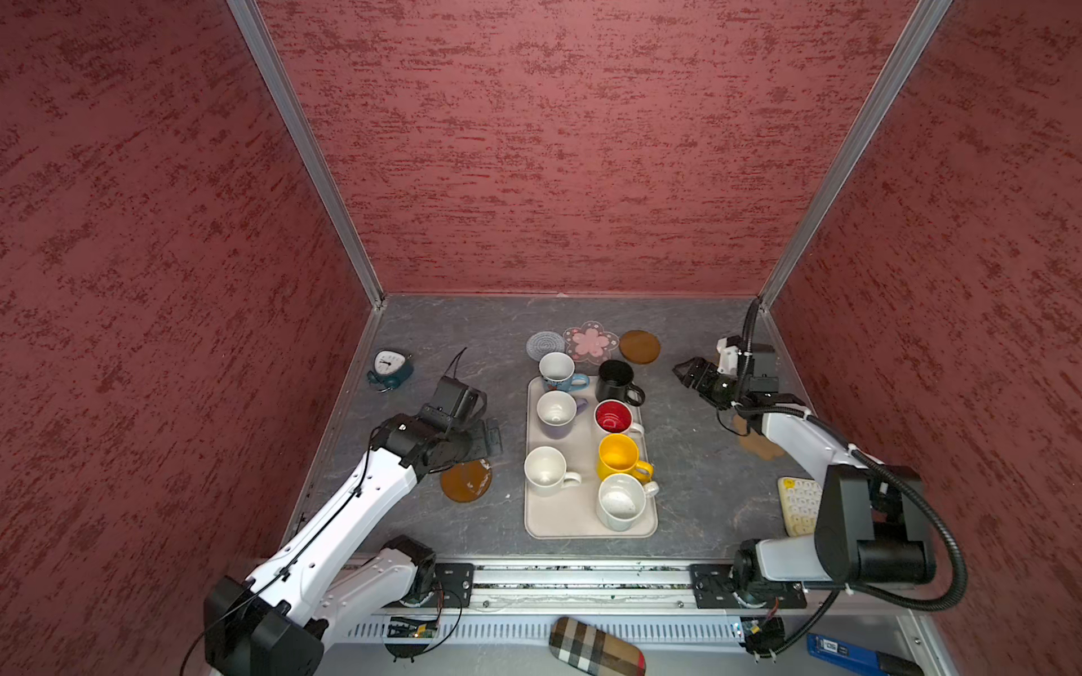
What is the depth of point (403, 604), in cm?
73.5
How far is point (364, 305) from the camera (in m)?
1.24
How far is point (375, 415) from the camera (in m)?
0.99
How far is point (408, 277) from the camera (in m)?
1.23
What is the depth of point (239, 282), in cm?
73.3
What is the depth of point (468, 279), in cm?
122.7
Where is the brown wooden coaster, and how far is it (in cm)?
(640, 347), 111.7 cm
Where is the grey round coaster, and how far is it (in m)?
(539, 344), 1.119 m
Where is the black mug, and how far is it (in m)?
(614, 376), 0.954 m
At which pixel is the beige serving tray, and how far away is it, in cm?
(593, 476), 87.7 cm
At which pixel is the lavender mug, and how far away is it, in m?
(557, 411), 0.973 m
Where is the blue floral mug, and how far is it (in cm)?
(556, 368), 100.2 cm
